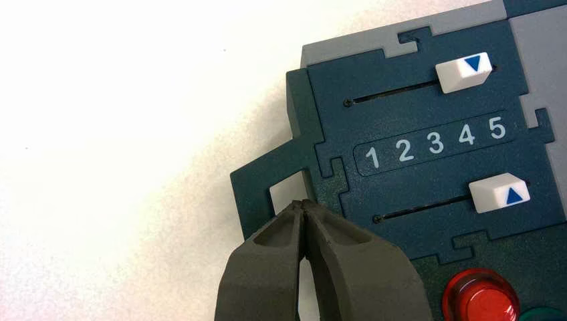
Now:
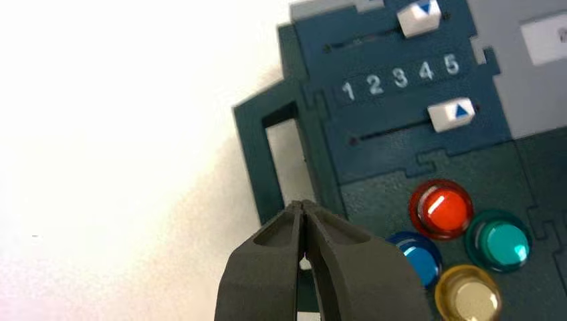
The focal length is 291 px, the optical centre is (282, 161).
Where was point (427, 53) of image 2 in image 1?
[469, 114]
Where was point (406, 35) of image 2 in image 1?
[445, 90]
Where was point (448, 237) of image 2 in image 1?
out of view
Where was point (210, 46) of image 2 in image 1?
[204, 72]
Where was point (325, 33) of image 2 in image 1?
[346, 84]
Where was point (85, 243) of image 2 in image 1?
[56, 298]
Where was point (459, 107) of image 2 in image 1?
[512, 190]
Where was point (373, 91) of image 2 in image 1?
[402, 159]
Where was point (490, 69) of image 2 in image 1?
[542, 136]
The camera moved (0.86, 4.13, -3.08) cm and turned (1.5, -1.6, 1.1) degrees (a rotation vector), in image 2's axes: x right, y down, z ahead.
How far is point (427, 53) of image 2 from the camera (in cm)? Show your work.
Same point in image 1: (469, 114)
Lens distortion: small
Without the rotation = (469, 114) rotated by (-1.5, 1.6, -1.1) degrees = (479, 117)
Disparity in y = 117 - 53 = 64 px
Pixels from centre = 117 - 161 = -44 px
Depth = (focal length * move down - pixels from centre * move ahead) / disparity = (291 * 4.13 - (-44) * (-3.08)) / 64 = (1201.83 - 135.52) / 64 = 1066.31 / 64 = 16.7 cm
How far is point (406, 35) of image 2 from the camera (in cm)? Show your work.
Same point in image 1: (445, 90)
Lens distortion: small
Without the rotation = (445, 90) rotated by (-1.5, 1.6, -1.1) degrees = (453, 94)
Disparity in y = 94 - 35 = 59 px
Pixels from centre = 94 - 161 = -67 px
Depth = (focal length * move down - pixels from centre * move ahead) / disparity = (291 * 4.13 - (-67) * (-3.08)) / 59 = (1201.83 - 206.36) / 59 = 995.47 / 59 = 16.9 cm
